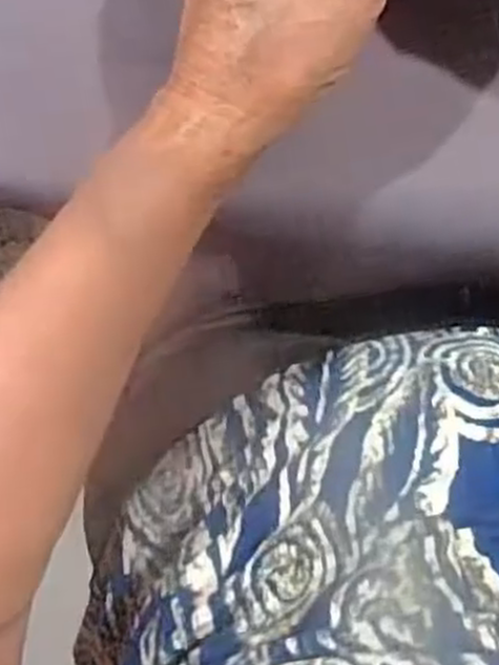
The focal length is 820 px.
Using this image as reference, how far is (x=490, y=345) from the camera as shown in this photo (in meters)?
0.332

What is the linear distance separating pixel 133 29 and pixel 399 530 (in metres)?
0.203

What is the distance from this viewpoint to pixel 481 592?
0.254m

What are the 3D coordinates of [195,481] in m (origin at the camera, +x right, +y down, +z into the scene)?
(-0.022, 0.060, 0.350)

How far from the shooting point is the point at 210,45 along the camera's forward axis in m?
0.231

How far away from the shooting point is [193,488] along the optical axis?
0.349m

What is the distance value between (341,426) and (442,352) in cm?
5.3

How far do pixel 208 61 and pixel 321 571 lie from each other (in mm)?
177

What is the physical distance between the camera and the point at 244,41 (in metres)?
0.224

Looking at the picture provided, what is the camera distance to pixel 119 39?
296mm

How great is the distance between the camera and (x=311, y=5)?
0.728 ft

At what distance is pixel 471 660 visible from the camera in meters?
0.223

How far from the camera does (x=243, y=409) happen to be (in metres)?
0.358

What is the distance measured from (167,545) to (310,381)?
0.290ft

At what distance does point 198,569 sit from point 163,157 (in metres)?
0.153

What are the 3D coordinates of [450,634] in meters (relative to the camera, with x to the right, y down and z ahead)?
(0.057, 0.084, 0.243)

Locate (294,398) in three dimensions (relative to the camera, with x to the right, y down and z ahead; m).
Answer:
(0.019, 0.026, 0.345)
